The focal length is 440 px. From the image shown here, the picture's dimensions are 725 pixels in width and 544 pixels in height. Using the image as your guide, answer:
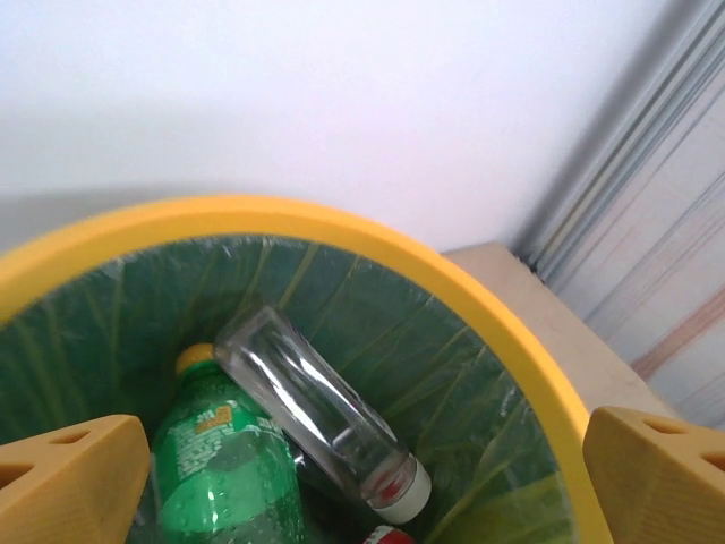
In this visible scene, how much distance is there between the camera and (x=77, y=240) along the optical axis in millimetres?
194

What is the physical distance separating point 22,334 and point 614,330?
848 millimetres

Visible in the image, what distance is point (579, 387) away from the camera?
0.639 metres

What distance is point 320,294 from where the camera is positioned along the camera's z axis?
0.279 meters

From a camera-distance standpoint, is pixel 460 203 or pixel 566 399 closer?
pixel 566 399

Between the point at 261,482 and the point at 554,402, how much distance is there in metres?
0.139

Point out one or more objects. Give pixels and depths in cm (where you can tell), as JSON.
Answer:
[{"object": "green bottle", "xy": [221, 466], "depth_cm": 18.7}, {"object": "clear bottle", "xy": [317, 414]}]

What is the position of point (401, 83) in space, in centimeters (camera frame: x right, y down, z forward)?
(4.8, -20.5, 48.5)

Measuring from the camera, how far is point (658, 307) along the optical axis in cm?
71.3

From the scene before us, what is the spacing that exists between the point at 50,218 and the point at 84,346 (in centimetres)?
24.8

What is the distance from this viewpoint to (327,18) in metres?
0.393

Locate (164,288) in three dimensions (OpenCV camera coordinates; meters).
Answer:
(-0.104, 0.010, 0.238)

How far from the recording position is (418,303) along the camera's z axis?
261 millimetres

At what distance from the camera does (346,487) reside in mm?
250

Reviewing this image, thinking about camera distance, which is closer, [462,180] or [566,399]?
[566,399]

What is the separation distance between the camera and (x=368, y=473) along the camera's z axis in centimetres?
25.2

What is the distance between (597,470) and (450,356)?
16.7 centimetres

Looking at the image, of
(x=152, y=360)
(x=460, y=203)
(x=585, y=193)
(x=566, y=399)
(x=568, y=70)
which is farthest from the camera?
(x=585, y=193)
